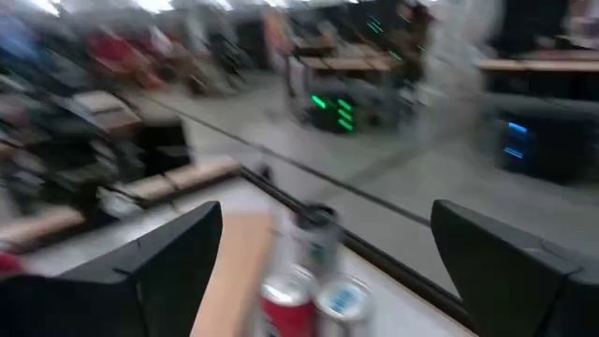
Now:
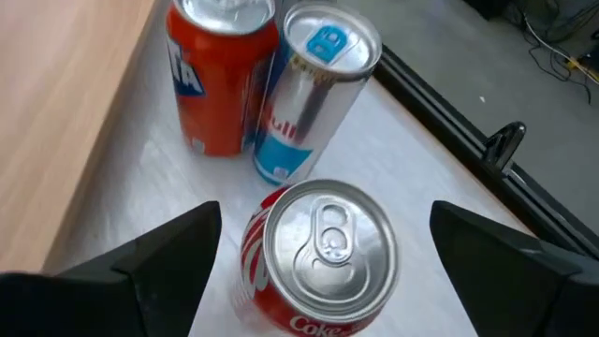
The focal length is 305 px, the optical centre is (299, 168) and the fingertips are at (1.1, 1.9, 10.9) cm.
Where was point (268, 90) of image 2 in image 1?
[317, 331]
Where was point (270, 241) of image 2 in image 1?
out of view
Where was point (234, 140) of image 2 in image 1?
out of view
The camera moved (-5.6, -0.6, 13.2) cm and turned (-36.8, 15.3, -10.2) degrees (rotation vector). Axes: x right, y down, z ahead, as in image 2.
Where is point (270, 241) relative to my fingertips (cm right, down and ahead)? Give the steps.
Match in image 1: out of view, so can't triangulate
Depth by eye ≈ 11.3 cm
Right of the camera = (x - centre x) · depth / focal length = (270 - 299) · 11.3 / 305 = -1.1 cm
Down from the camera = (y - centre y) · depth / focal length = (241 - 168) · 11.3 / 305 = 2.7 cm
Offset = (right, down, depth) - fingertips = (-1.1, 2.7, 11.3) - (1.1, 1.9, 10.9) = (-2.2, 0.8, 0.4) cm
Is that point where the fingertips would close? maybe
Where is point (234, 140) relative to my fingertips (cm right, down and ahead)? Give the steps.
Match in image 1: out of view, so can't triangulate
Depth by eye ≈ 23.4 cm
Right of the camera = (x - centre x) · depth / focal length = (234 - 299) · 23.4 / 305 = -5.0 cm
Down from the camera = (y - centre y) · depth / focal length = (140 - 168) · 23.4 / 305 = -2.1 cm
Offset = (right, down, depth) - fingertips = (-5.0, -2.1, 23.4) - (1.1, 1.9, 10.9) = (-6.1, -4.0, 12.5) cm
Is that point where the fingertips would close? no
